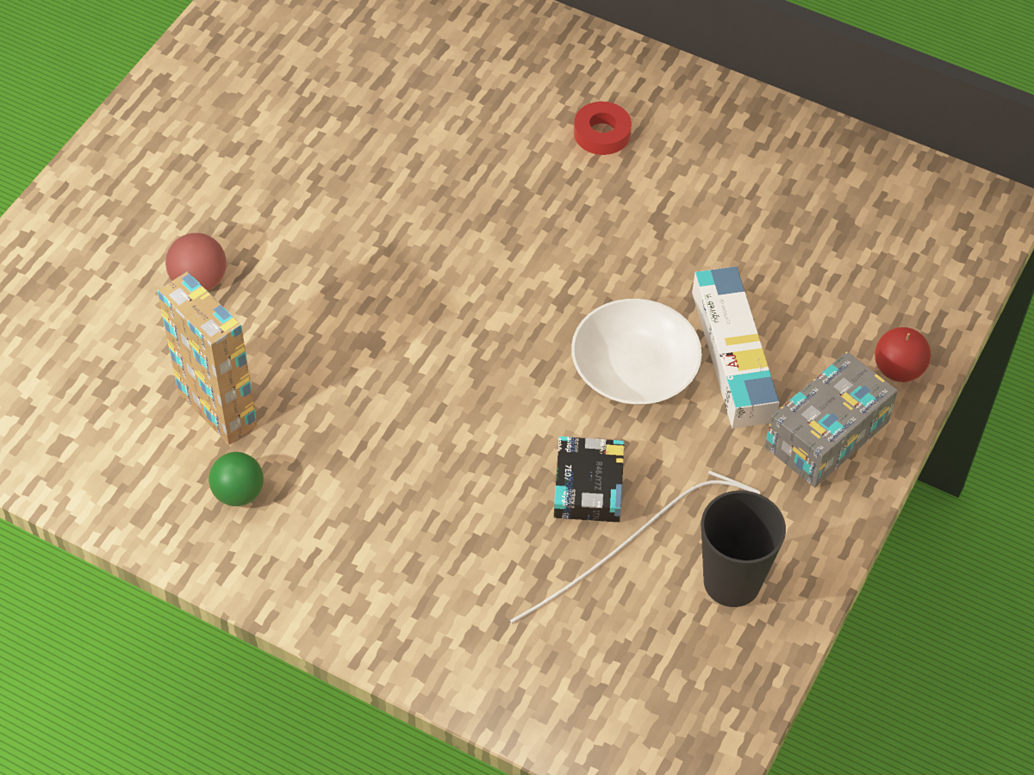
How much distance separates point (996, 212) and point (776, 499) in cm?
48.8

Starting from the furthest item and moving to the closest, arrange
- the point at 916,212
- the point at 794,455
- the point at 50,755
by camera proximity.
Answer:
the point at 50,755 > the point at 916,212 > the point at 794,455

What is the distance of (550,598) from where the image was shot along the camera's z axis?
211.4 cm

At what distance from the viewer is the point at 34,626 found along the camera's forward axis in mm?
2829

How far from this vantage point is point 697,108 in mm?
2506

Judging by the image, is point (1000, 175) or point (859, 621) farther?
point (859, 621)

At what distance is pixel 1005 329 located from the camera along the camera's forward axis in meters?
2.653

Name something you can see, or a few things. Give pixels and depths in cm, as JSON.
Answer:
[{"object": "box", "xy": [588, 479], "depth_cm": 216.7}, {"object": "cup", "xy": [741, 538], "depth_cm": 211.8}]

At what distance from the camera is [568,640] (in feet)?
6.861

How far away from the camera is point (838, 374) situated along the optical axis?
2209mm

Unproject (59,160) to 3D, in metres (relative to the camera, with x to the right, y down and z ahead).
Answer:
(-0.536, -0.266, 2.443)

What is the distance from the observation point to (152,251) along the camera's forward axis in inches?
93.22

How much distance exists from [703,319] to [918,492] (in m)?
0.796

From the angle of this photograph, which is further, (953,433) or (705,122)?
(953,433)

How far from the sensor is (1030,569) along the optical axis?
114.39 inches

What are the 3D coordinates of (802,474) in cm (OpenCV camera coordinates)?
(30.2, 9.2, 220.0)

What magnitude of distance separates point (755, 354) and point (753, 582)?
0.966 ft

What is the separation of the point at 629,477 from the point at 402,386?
0.269 meters
